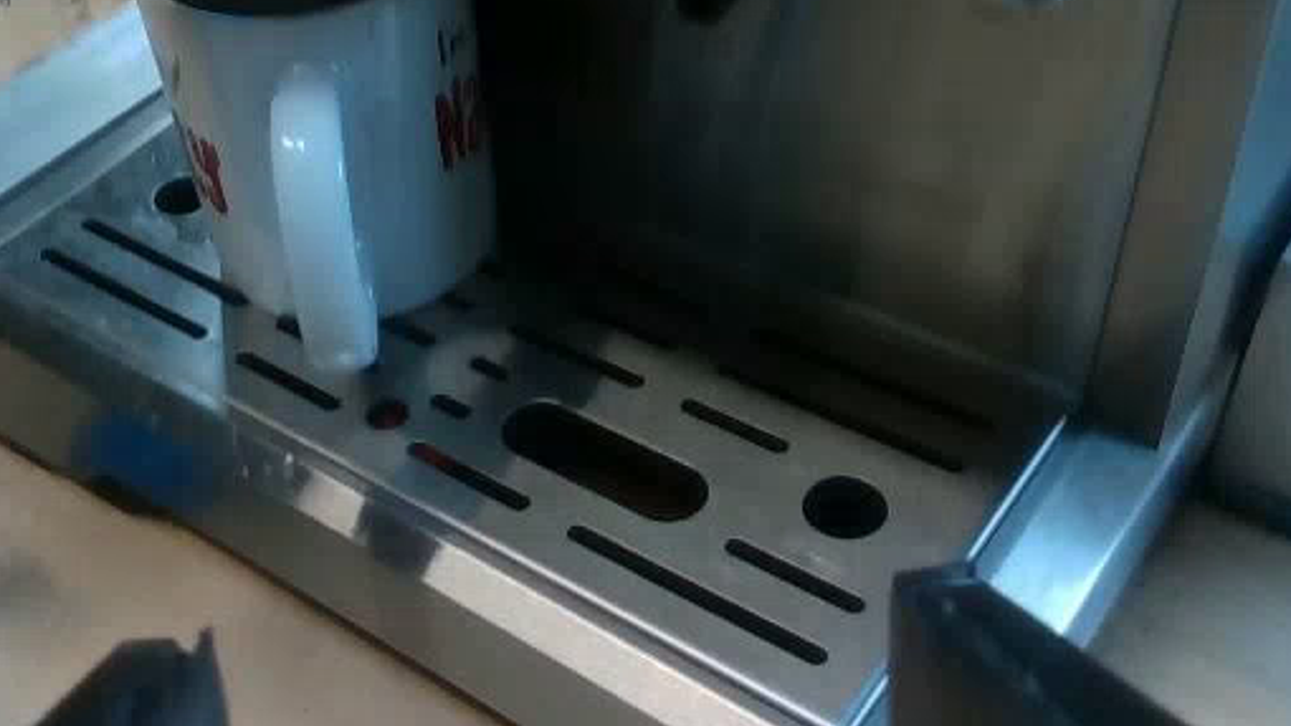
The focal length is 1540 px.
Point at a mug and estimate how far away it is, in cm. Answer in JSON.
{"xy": [307, 16], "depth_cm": 34.6}
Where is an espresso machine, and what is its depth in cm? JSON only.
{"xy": [892, 46], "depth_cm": 34.5}
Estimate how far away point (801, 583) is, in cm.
34.5
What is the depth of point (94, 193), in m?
0.46
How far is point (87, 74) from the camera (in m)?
0.52
